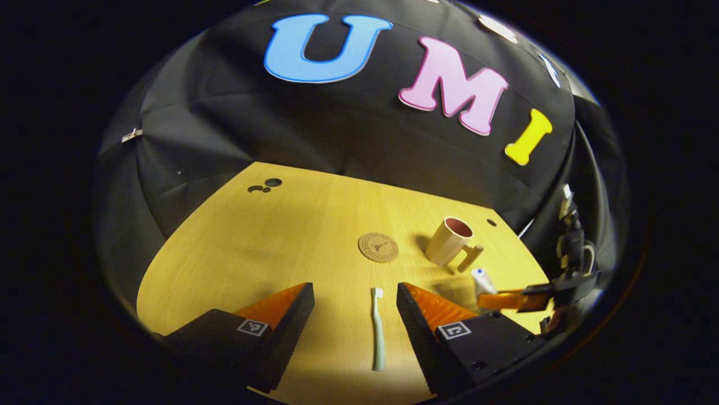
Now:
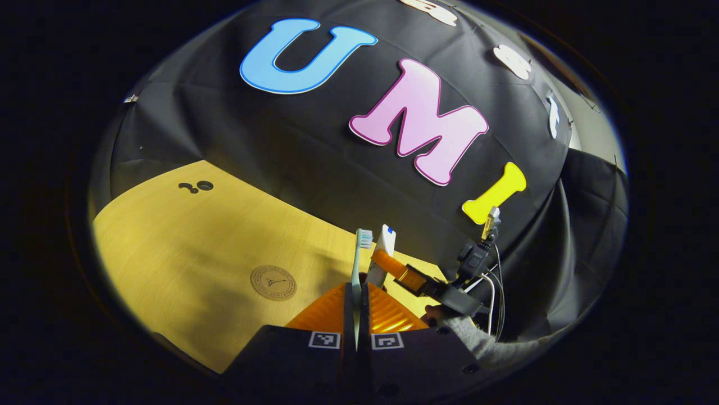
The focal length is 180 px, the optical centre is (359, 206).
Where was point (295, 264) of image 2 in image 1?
[387, 226]
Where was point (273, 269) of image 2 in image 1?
[373, 236]
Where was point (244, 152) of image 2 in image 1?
[300, 141]
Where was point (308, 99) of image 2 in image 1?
[354, 82]
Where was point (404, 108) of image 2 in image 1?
[439, 77]
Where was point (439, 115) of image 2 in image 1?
[467, 78]
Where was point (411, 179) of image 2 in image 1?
[460, 134]
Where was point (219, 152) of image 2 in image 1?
[271, 149]
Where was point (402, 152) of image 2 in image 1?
[448, 112]
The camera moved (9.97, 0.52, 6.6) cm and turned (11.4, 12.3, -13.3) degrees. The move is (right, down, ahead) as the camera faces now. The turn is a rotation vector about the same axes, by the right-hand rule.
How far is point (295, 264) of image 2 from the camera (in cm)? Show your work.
Same point in image 1: (387, 226)
Lens distortion: too large to triangulate
Estimated depth ≈ 37.4 cm
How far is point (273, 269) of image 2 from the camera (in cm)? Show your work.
Same point in image 1: (373, 236)
Lens distortion: too large to triangulate
Estimated depth ≈ 32.2 cm
